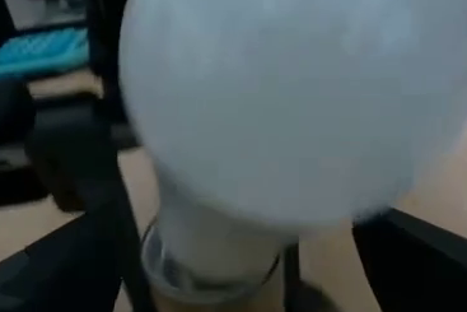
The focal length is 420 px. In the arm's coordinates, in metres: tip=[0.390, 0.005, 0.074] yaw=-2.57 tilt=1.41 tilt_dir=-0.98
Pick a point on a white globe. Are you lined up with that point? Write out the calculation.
White globe: pixel (306, 28)
Where the gripper would land if lowered straight down: below the picture
Error right in the picture ≈ 0.012 m
Error up in the picture ≈ -0.030 m, after correcting for the viewing angle (in raw pixels, the point is above the landing spot)
Picture right, in the arm's axes = (cos(yaw), sin(yaw)) = (cos(-2.57), sin(-2.57)) = (-0.841, -0.541)
Picture up, in the arm's axes = (-sin(yaw), cos(yaw)) = (0.541, -0.841)
Move = error right × picture right + error up × picture up = 0.012 × (-0.841, -0.541) + (-0.030) × (0.541, -0.841) = (-0.026, 0.019) m
Target = tip + move = (0.390, 0.005) + (-0.026, 0.019) = (0.364, 0.024) m
Distance to move = √((-0.026)² + 0.019²) = 0.032 m
Lined up (within 0.02 m)? 0.032 ≥ 0.02, so no
